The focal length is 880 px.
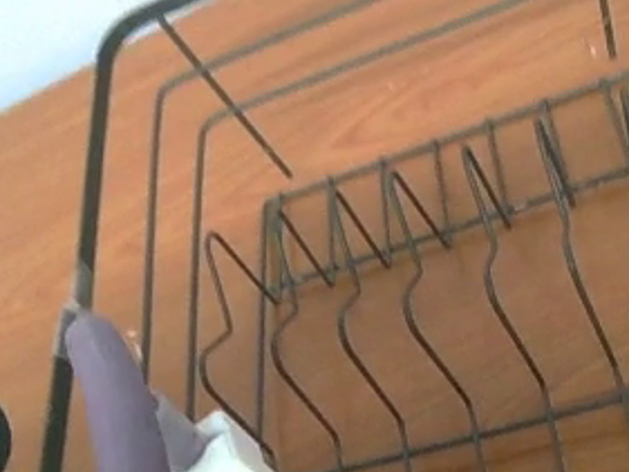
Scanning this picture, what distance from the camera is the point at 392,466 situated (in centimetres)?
36.7

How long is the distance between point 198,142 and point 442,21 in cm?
16.4

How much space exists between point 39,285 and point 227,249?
0.144 m

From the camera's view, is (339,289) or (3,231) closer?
(339,289)

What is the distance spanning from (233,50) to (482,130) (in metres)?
0.203

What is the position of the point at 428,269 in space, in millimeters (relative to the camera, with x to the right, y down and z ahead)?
(55, 16, 415)

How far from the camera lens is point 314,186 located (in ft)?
1.564

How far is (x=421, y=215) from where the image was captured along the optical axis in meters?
0.434

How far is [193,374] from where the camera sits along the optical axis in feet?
1.459

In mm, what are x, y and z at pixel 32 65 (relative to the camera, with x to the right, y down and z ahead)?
(-207, -125, 663)

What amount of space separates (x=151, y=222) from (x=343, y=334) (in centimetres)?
16.1

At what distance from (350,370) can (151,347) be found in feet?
0.399

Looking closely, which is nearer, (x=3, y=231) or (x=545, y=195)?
(x=545, y=195)

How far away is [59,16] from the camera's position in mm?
635

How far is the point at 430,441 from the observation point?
365mm

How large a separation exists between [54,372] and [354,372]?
15.8 cm

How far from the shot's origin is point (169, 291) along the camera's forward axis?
48.6 cm

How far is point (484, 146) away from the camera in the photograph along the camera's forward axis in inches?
17.33

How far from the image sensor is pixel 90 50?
661 millimetres

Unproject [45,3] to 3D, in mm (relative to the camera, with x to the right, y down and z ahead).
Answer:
(-186, -161, 626)
